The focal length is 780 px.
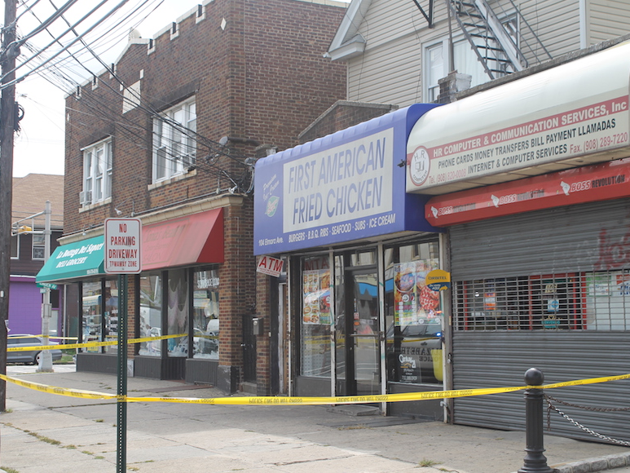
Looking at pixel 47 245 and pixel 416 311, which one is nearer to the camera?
pixel 416 311

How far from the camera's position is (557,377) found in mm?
9116

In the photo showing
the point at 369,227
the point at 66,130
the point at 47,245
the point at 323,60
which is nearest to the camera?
the point at 369,227

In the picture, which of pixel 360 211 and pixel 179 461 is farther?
pixel 360 211

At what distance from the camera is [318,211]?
12.8m

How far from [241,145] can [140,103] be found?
4.86m

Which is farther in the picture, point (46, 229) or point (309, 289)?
point (46, 229)

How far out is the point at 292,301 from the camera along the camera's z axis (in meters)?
14.6

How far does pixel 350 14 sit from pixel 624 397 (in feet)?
35.4

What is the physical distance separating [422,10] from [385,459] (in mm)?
9292

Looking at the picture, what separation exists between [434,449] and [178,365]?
1113 cm

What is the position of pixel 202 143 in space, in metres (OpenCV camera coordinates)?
(-2.52, -2.09, 17.41)

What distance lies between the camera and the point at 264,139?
17.1m

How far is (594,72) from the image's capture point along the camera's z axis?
8.05m

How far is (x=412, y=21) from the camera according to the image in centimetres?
1533

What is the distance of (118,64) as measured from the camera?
73.0ft

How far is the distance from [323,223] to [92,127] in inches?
529

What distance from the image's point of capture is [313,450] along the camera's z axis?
9.09 meters

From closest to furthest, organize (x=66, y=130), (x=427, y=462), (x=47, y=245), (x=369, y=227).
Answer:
(x=427, y=462) < (x=369, y=227) < (x=66, y=130) < (x=47, y=245)

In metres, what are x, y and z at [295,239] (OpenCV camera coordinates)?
(-0.33, 0.05, 13.31)

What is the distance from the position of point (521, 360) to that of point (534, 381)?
10.4 feet

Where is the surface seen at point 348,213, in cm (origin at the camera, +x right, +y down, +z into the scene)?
(51, -36, 1198)

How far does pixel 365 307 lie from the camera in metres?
13.0
